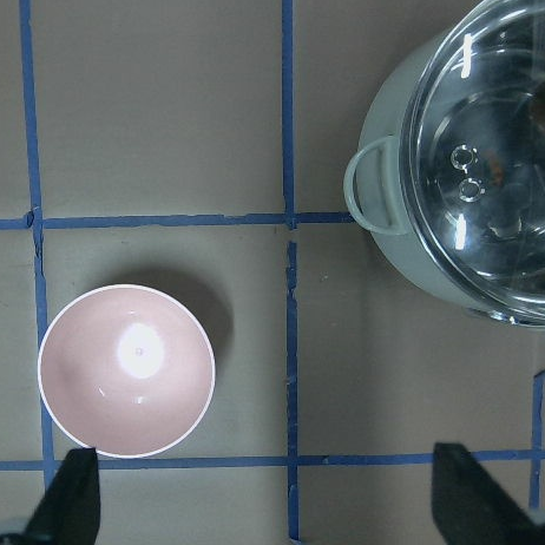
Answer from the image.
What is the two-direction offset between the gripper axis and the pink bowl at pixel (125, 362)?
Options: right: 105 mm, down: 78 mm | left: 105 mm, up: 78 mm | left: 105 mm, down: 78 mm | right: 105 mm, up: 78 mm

left: 105 mm, down: 78 mm

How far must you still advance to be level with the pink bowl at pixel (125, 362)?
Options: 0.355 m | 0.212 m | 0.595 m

0.355 m

